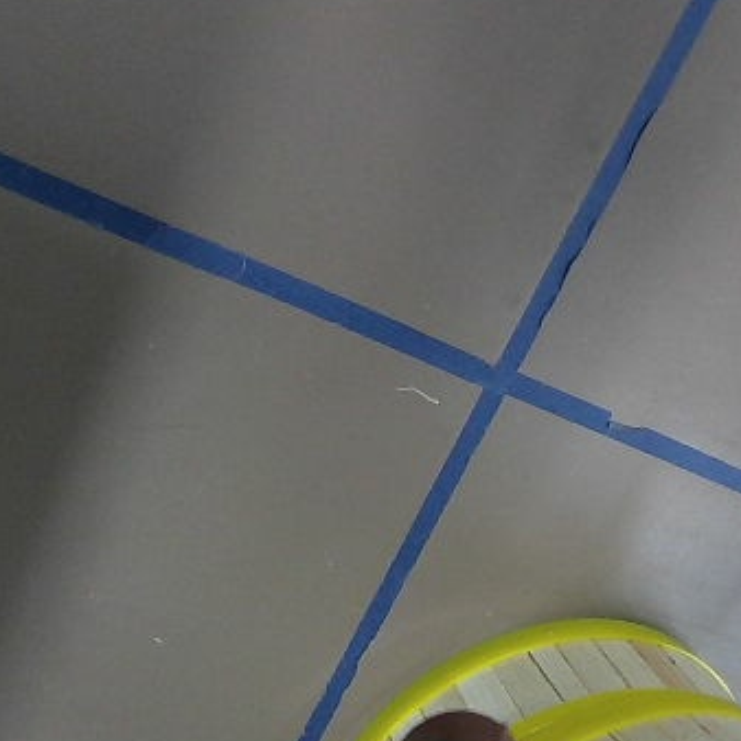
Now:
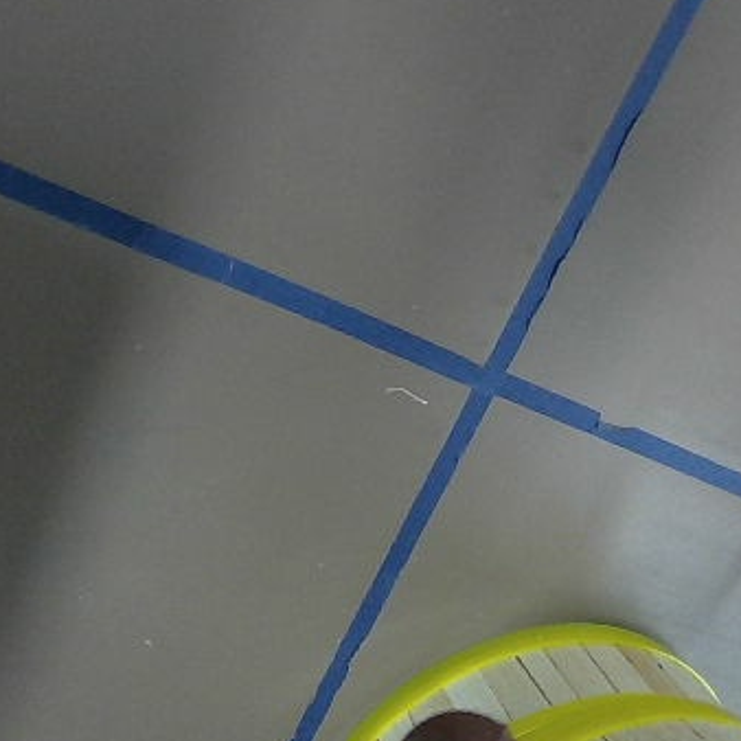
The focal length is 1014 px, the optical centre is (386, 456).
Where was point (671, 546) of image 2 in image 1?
[681, 547]
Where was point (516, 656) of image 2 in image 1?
[528, 652]
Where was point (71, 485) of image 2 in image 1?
[83, 483]
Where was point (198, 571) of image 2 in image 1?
[209, 569]
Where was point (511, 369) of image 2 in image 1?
[523, 369]
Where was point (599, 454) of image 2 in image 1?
[610, 454]
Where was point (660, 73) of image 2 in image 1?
[675, 72]
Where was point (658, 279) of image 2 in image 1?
[671, 279]
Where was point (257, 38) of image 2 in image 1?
[272, 36]
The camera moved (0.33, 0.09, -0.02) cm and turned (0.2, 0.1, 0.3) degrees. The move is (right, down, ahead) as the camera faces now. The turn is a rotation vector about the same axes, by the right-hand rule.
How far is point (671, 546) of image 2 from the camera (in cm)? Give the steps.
In image 1: (681, 547)
Lens distortion: small
Corrected for the turn = (681, 547) rotated by (-0.2, -0.1, -0.3) degrees = (680, 549)
Disparity in x = 680 − 671 = 9 px, too small to triangulate
Depth ≈ 45.7 cm
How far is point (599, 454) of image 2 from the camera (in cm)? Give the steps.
In image 1: (610, 454)
Lens distortion: small
Corrected for the turn = (610, 454) rotated by (-0.2, -0.1, -0.3) degrees = (608, 456)
Disparity in x = 608 − 599 = 9 px, too small to triangulate
Depth ≈ 42.6 cm
